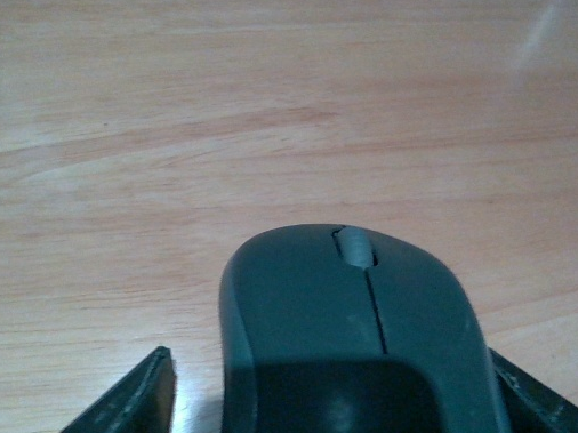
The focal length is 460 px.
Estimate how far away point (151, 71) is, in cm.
16.3
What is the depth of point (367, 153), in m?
0.156
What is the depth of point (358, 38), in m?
0.191
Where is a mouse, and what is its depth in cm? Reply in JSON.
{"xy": [350, 315], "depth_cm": 8.6}
